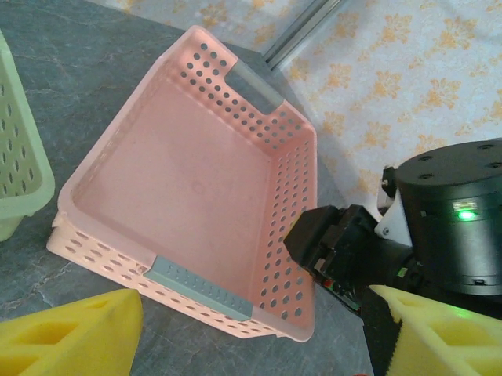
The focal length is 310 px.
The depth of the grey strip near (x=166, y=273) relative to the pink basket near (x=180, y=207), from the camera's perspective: closer.
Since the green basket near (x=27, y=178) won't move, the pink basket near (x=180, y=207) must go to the left in the image to meet it.
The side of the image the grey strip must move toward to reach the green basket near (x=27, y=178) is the left.
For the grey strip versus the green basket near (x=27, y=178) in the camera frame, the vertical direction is down.
